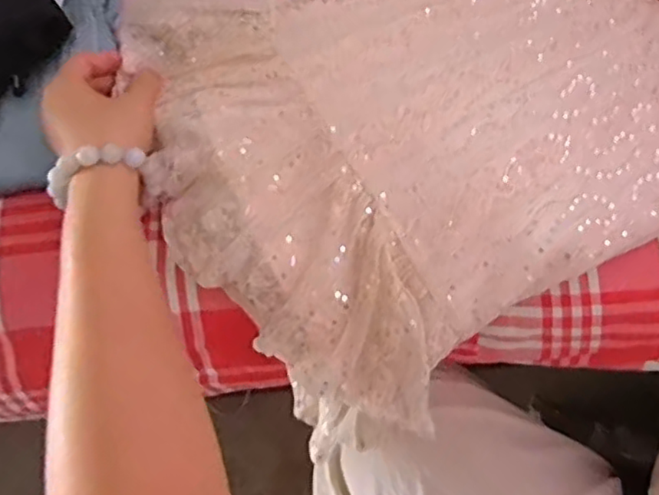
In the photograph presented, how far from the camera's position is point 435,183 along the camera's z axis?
0.411m

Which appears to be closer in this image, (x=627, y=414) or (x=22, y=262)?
(x=22, y=262)

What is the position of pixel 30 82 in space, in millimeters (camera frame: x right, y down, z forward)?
(-224, -128, 497)

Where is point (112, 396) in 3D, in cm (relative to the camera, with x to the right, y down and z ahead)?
(-10.6, 7.2, 34.9)

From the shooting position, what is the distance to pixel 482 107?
413 mm

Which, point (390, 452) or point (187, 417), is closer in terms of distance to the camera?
point (187, 417)

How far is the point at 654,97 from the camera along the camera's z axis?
410mm

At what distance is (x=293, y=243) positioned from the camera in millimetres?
414

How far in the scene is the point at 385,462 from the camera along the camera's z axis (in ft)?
1.541

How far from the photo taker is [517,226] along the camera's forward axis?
1.295ft

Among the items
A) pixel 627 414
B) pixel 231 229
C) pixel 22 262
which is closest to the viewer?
pixel 231 229

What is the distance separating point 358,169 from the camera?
41.6 cm

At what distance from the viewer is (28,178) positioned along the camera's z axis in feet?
1.622

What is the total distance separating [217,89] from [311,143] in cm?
8.6

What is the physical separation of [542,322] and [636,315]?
65mm

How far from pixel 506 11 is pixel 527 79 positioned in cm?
6.4

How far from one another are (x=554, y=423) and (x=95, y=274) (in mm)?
661

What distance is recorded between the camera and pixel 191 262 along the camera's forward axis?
434mm

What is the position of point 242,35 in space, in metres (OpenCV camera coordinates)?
(-0.065, -0.161, 0.465)

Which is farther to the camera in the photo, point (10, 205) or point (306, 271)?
point (10, 205)

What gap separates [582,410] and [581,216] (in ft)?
1.710

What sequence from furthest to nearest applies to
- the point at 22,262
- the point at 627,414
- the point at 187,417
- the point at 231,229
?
the point at 627,414 → the point at 22,262 → the point at 231,229 → the point at 187,417

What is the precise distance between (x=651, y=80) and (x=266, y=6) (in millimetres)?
297
